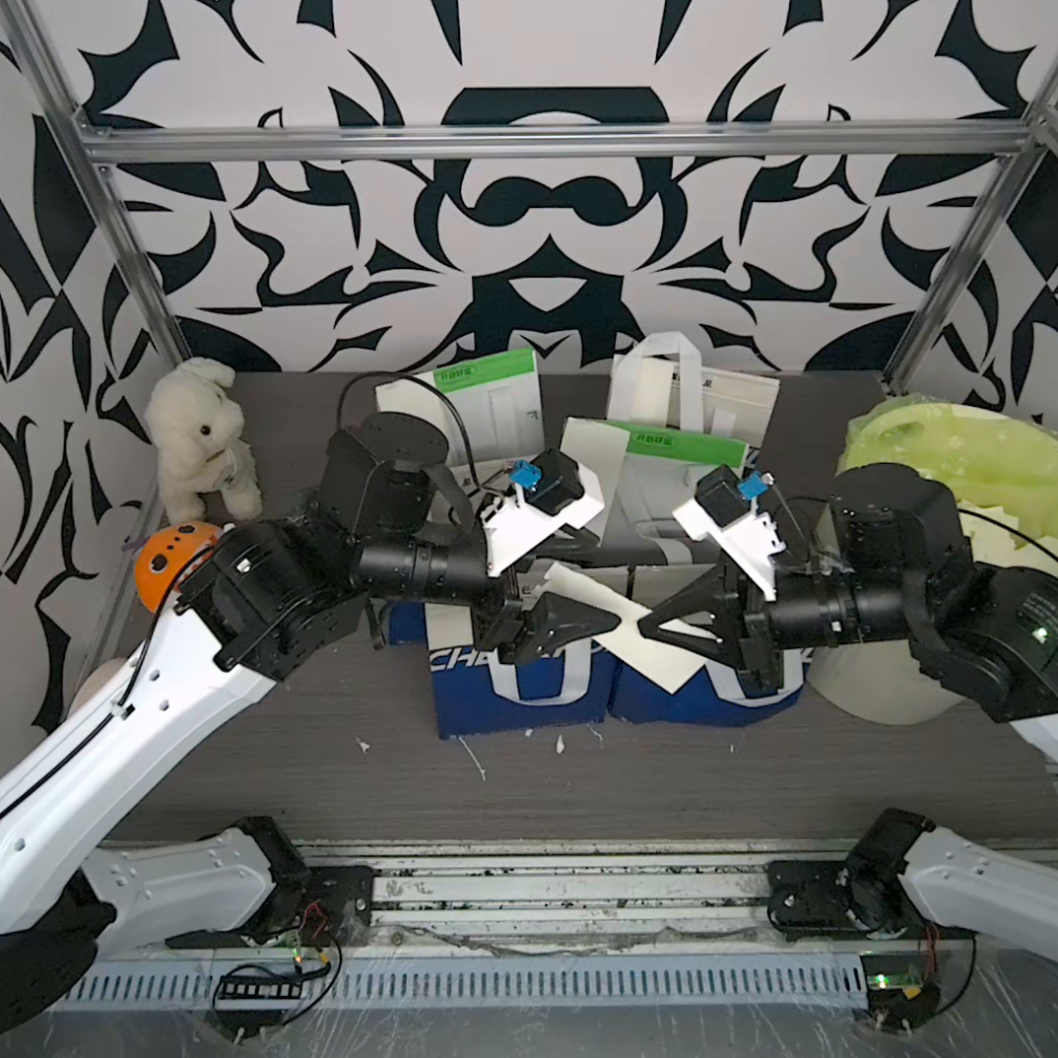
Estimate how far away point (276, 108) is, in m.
0.944
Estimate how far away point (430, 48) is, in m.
0.886
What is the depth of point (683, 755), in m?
0.854
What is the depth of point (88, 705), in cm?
41.2
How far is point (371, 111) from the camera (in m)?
0.946
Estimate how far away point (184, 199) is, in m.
1.042
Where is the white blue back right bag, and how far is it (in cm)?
(658, 379), 89.4 cm
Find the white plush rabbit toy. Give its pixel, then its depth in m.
(198, 424), 0.929 m
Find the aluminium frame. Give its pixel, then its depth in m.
(1017, 136), 0.959 m
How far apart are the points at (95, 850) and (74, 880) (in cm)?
2.0
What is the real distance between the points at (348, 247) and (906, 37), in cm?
76.7
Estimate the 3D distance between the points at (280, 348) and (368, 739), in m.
0.670
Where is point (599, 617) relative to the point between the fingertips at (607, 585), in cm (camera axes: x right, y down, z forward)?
-1.1, 1.4, -4.6
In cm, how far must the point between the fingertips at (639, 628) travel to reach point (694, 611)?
5.2
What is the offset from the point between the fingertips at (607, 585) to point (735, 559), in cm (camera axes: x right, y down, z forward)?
8.2, -2.8, -5.2
